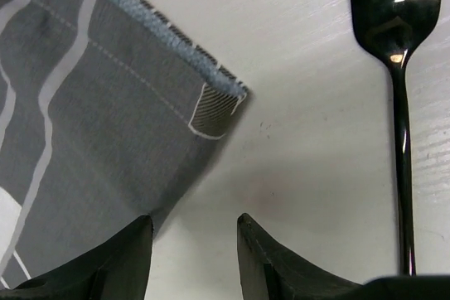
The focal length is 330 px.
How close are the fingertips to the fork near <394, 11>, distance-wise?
The gap is 10.7 centimetres.
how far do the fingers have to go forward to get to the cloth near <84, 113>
4.6 centimetres more.
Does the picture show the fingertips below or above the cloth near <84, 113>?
The fingertips appear below the cloth near <84, 113> in the picture.
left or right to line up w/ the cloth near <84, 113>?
Hmm, left.
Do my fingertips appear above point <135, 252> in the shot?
Yes.
